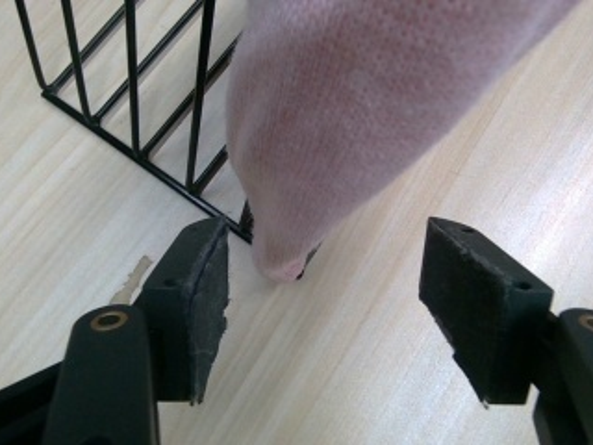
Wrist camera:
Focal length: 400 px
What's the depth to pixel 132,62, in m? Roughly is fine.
0.15 m
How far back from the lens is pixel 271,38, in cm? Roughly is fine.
7 cm
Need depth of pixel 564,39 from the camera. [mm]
217 mm
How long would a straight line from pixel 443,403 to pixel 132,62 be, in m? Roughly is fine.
0.19 m
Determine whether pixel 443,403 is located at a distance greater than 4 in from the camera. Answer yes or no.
yes
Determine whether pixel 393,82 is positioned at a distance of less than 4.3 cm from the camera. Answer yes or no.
no
